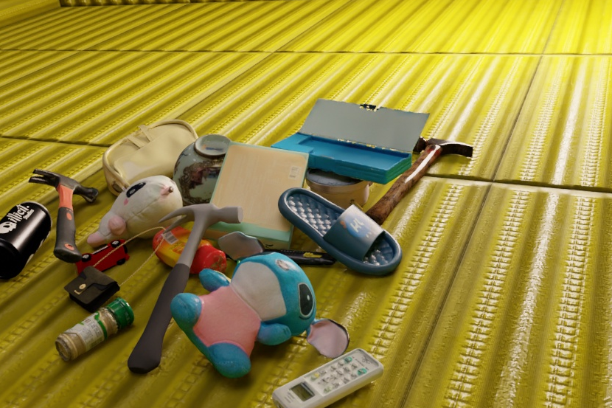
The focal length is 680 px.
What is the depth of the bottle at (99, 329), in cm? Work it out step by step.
Edges: (57, 352), (131, 307)
Actual size across the line of sight ≈ 11.8 cm
Size in pixels = √((131 - 57)² + (352 - 307)²) = 87 px
Depth = focal length · actual size / size in pixels = 680 · 11.8 / 87 = 92.2 cm
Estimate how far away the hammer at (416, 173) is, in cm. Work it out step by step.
Edges: (366, 213), (461, 142)
Actual size across the line of sight ≈ 21.5 cm
Size in pixels = √((461 - 366)² + (213 - 142)²) = 119 px
Depth = focal length · actual size / size in pixels = 680 · 21.5 / 119 = 122.9 cm
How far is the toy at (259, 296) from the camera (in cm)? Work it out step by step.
Edges: (225, 235), (336, 357)
Actual size across the line of sight ≈ 21.2 cm
Size in pixels = √((336 - 225)² + (357 - 235)²) = 165 px
Depth = focal length · actual size / size in pixels = 680 · 21.2 / 165 = 87.4 cm
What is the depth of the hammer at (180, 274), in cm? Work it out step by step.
Edges: (225, 207), (131, 371)
Actual size across the line of sight ≈ 27.1 cm
Size in pixels = √((225 - 131)² + (371 - 207)²) = 189 px
Depth = focal length · actual size / size in pixels = 680 · 27.1 / 189 = 97.5 cm
